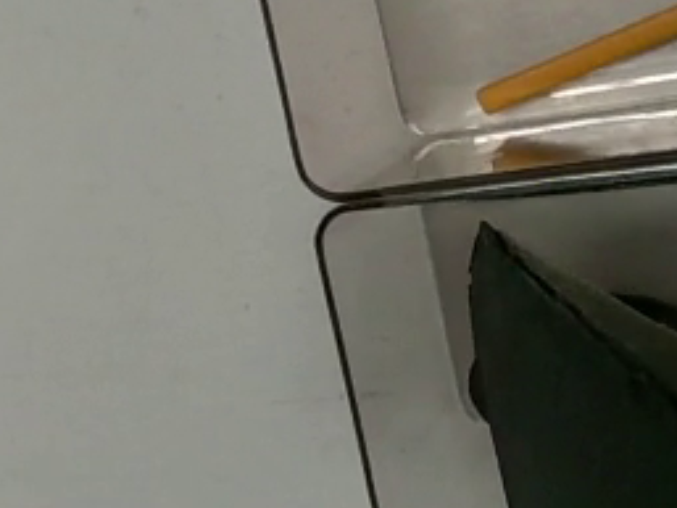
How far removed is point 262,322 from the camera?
1.006ft

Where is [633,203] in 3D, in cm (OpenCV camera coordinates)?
(6.9, -1.2, 25.1)

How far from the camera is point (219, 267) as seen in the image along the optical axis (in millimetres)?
307

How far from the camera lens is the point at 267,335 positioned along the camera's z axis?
30.7 cm

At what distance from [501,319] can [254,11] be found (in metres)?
0.17

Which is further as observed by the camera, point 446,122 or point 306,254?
point 306,254

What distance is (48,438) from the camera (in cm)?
35.5

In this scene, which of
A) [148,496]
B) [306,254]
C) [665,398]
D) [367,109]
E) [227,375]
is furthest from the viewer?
[148,496]

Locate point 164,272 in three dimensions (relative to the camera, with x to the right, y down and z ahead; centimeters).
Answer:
(-5.3, 0.5, 31.6)

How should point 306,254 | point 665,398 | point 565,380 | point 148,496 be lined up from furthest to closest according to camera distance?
point 148,496 > point 306,254 > point 565,380 > point 665,398

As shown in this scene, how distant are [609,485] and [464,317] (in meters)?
0.18

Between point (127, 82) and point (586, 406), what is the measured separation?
224mm

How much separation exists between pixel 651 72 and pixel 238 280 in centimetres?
13.0

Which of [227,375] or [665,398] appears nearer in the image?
[665,398]

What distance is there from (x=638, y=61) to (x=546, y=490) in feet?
0.48

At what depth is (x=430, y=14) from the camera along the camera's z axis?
258 mm

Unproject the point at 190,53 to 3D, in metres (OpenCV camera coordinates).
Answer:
(-0.042, -0.057, 0.291)

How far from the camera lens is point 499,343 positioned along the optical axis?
0.14 metres

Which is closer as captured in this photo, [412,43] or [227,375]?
[412,43]

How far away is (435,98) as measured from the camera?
0.26 meters

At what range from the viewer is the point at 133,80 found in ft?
0.99

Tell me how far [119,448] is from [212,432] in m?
0.04

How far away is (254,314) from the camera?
307 millimetres
